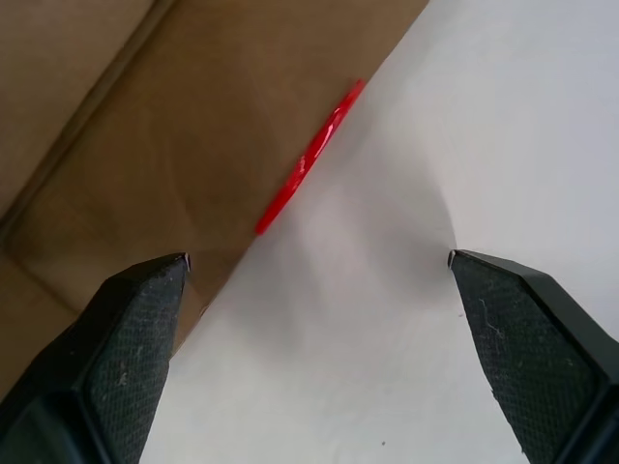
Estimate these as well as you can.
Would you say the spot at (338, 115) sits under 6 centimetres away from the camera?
No
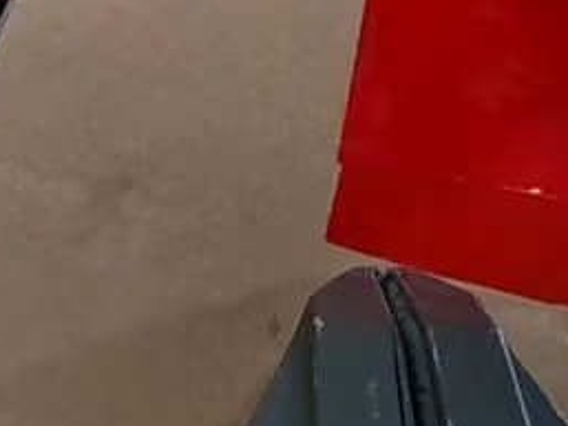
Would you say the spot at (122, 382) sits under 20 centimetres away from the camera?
Yes
